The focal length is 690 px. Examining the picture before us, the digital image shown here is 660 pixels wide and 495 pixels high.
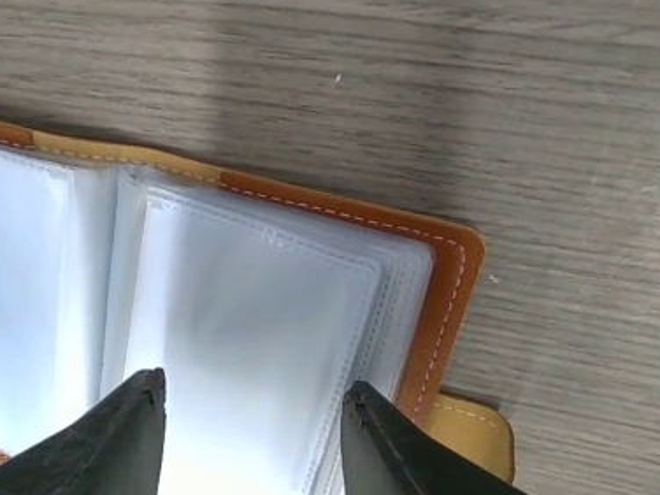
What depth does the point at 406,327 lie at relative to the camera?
14.9 centimetres

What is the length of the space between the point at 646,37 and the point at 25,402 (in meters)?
0.16

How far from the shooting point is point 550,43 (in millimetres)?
134

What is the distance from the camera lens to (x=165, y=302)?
15.6cm

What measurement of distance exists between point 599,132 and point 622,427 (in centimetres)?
6.7

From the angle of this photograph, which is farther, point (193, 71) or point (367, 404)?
point (193, 71)

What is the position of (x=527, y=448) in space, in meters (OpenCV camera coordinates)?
(0.046, 0.048, 0.163)

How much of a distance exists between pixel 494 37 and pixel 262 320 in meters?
0.07

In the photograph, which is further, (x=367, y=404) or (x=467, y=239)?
(x=467, y=239)

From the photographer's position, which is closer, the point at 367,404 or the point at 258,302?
the point at 367,404

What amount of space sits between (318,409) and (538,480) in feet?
0.19

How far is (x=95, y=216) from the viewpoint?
151 millimetres

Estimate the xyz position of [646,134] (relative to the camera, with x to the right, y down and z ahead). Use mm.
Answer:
(59, -21, 136)

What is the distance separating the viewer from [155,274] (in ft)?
0.51

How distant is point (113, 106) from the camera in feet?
0.50

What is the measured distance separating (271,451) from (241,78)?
0.09 metres

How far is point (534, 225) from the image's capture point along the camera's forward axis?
0.477 feet

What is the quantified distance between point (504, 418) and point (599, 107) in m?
0.07

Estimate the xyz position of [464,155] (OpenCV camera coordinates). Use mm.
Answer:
(26, -18, 143)

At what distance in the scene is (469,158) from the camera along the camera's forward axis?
143mm

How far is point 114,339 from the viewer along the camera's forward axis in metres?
0.16
